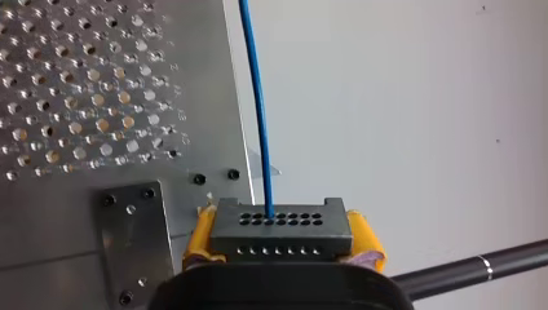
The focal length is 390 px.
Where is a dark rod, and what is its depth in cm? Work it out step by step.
Position in the image: (480, 265)
Endpoints: (469, 258), (475, 283)
Span in the image = √((475 - 469)² + (283 - 258)²) = 26 px
True span ≈ 2.7 cm
Distance from the camera = focal length × true span / span in the image = 390 × 2.7 / 26 = 40.5 cm
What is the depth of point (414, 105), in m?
0.407
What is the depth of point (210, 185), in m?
0.335
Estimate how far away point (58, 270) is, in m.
0.309
